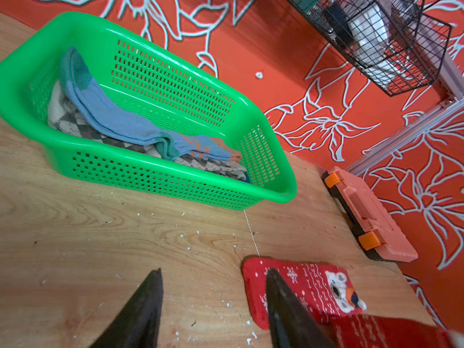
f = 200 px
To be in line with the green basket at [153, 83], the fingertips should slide 11.2 cm left.
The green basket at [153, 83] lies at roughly 37.4 cm from the camera.
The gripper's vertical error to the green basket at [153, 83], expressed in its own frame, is 5.4 cm up.
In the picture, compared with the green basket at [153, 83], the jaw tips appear lower.
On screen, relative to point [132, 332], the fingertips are higher.
